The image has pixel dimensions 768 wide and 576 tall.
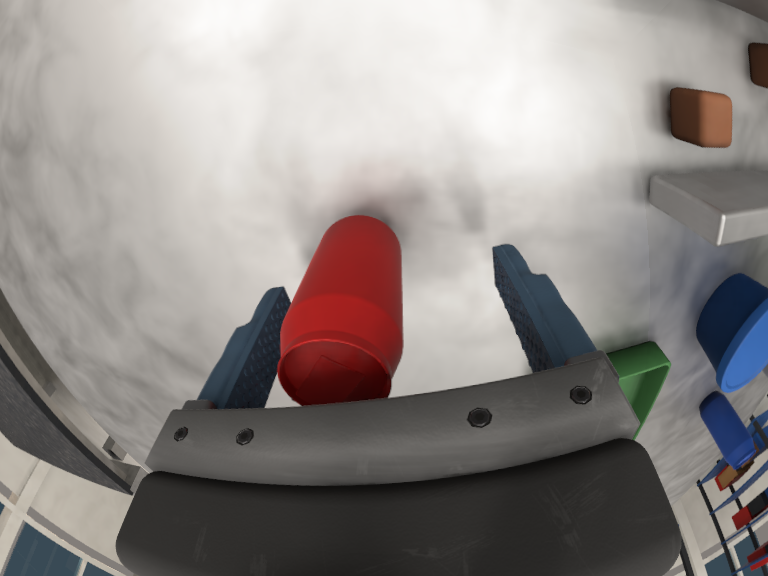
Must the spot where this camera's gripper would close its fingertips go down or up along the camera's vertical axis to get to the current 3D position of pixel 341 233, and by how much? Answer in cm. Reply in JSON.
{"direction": "up", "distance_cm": 2.1}

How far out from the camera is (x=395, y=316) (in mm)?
103

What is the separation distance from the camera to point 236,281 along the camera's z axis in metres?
0.188

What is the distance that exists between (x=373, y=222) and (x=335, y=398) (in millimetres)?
80

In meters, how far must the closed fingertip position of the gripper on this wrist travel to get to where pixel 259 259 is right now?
0.077

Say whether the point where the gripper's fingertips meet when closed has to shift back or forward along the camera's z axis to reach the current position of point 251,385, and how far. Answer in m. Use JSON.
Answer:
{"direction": "back", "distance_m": 0.042}

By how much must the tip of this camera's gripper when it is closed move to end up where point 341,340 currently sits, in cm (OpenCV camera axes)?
(-1.3, 1.5, -7.0)

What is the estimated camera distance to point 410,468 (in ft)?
0.174

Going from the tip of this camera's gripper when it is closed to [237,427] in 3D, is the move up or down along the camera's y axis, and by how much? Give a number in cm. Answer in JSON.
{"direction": "down", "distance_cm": 3.4}

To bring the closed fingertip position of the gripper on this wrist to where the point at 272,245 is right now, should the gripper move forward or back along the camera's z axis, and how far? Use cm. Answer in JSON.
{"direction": "forward", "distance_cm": 2.0}

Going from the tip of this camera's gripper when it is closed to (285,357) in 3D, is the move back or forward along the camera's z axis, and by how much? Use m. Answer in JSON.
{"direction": "back", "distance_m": 0.061}

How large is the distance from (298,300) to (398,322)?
0.031 m

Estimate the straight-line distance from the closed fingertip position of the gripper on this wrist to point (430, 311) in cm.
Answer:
4.9

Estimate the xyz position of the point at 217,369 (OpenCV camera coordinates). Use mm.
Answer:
(-60, 30, 110)

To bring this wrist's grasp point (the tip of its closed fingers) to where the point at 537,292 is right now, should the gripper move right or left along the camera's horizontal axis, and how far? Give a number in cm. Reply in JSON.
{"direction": "right", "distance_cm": 5.0}

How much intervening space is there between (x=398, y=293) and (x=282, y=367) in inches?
1.86

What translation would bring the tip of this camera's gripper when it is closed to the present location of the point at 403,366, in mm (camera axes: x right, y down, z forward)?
(11, 53, 64)

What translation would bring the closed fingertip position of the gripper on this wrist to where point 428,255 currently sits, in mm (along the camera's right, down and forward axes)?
(21, -15, 21)

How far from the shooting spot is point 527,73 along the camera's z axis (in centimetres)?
12.3

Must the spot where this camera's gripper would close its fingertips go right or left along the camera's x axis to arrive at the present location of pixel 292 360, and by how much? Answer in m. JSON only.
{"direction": "left", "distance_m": 0.028}
